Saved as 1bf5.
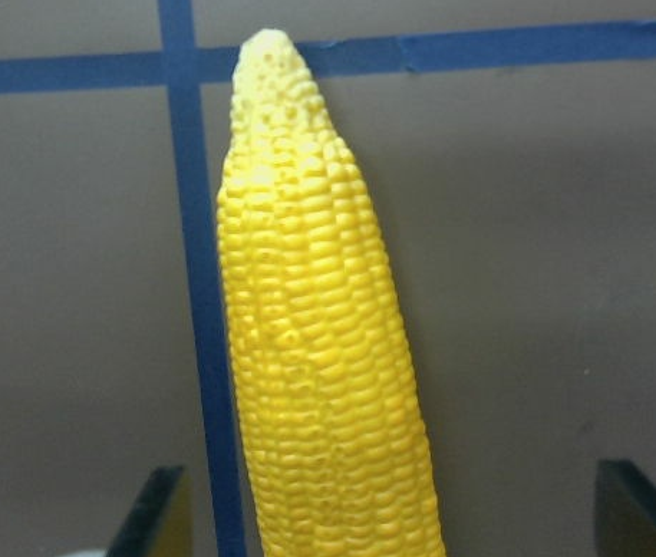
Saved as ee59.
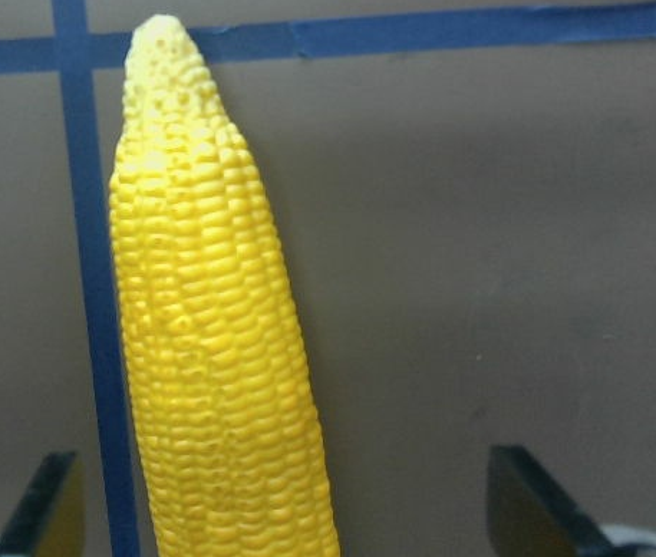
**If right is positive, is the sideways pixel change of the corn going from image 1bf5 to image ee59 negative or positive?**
negative

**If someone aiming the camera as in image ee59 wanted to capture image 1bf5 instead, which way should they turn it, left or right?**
left

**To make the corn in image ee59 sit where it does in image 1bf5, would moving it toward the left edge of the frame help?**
no

